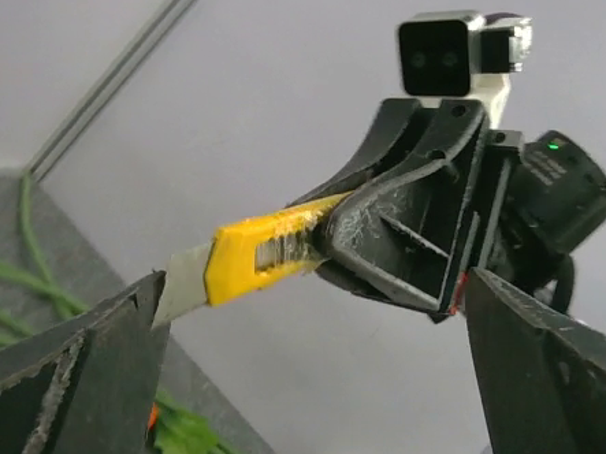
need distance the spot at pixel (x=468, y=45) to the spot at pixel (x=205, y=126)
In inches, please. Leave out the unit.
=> 27.2
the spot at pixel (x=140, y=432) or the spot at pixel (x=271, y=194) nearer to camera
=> spot at pixel (x=140, y=432)
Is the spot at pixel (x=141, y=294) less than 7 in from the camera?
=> Yes.
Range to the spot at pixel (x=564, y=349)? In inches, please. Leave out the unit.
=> 3.5
